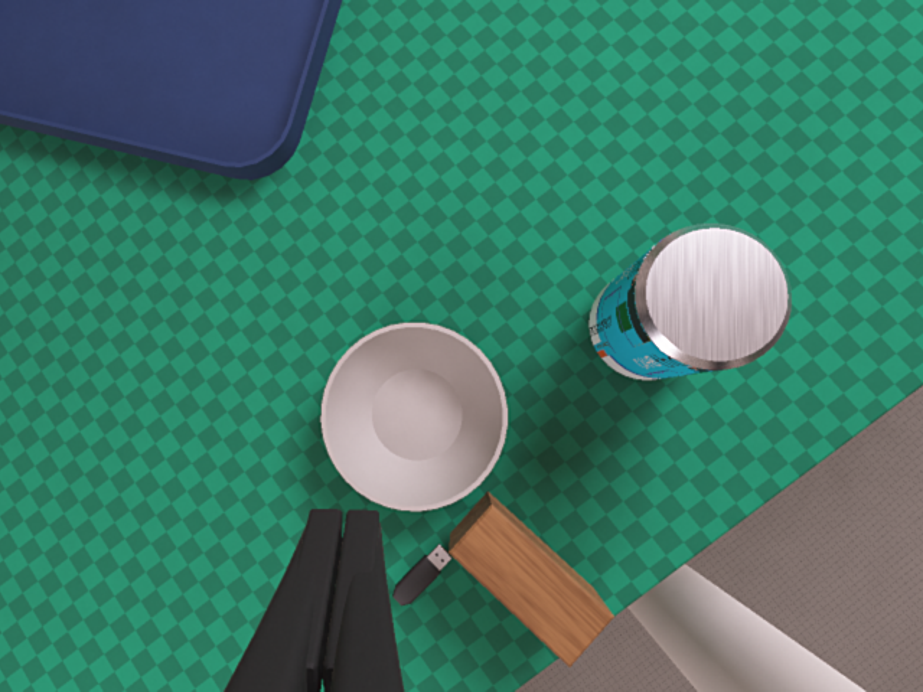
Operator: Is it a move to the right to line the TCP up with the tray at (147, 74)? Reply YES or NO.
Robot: NO
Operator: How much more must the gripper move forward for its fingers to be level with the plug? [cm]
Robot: 19.6
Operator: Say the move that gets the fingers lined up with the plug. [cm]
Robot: right by 2.5; down by 18.8
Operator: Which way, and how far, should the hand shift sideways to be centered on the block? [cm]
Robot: right by 8.6
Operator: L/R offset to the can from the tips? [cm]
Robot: right by 15.5
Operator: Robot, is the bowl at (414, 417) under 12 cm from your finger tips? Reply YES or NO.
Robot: NO
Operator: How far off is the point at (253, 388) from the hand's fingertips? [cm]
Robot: 29.8
